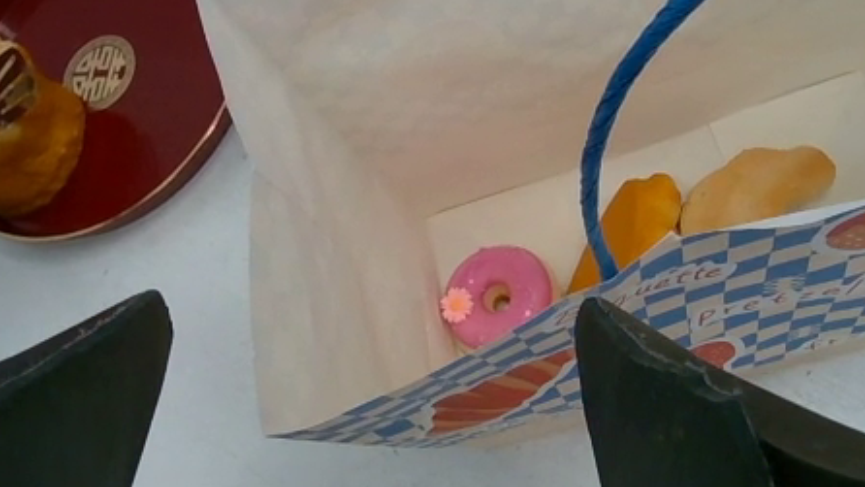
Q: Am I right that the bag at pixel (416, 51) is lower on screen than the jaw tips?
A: No.
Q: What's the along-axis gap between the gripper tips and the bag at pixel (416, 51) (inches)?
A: 7.0 in.
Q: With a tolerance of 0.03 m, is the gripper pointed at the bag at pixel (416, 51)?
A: No.
